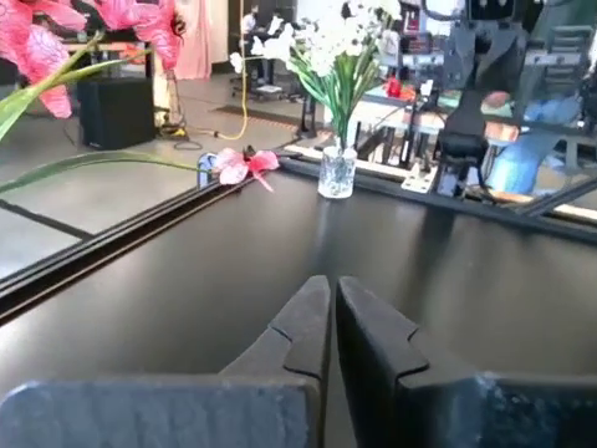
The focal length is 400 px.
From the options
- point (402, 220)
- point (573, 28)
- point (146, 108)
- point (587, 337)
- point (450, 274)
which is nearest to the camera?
point (573, 28)

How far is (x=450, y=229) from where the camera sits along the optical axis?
66.7 centimetres

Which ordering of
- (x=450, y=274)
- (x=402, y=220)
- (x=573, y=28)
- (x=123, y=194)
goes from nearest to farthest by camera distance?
(x=573, y=28) < (x=450, y=274) < (x=402, y=220) < (x=123, y=194)

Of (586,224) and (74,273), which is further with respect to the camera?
(586,224)

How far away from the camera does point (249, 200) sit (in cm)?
70.3

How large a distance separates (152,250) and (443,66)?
1.360 ft

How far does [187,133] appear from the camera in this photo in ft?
13.62

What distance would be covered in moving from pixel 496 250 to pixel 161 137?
152.80 inches

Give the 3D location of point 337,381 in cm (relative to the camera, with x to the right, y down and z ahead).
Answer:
(3.5, 14.0, 35.7)

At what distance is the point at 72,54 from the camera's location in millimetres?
145

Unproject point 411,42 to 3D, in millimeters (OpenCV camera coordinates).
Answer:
(129, -207, 460)

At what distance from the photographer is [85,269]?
1.576ft

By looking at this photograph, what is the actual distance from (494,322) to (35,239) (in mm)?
2363

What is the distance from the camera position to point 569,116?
1.66 metres

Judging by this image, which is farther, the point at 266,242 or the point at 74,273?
the point at 266,242

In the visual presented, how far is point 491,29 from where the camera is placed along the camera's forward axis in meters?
0.40

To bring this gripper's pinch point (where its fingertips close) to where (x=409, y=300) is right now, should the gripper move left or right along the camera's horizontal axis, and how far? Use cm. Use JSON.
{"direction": "right", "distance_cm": 12.2}

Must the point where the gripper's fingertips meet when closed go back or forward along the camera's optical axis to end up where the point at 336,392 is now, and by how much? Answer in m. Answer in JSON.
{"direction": "forward", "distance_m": 0.236}

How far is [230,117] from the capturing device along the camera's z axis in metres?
4.84

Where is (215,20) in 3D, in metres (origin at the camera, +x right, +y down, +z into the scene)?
(-1.017, -2.502, 4.952)

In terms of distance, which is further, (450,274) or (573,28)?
(450,274)

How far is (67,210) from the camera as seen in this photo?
8.114 ft

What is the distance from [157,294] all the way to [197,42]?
17.104 feet

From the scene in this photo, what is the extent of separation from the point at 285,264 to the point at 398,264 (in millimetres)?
156

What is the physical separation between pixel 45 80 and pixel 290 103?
18.037ft

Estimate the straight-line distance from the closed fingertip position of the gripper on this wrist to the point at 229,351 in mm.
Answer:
298

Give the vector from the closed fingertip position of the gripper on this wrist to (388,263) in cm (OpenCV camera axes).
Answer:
(11.4, 3.4, 44.4)
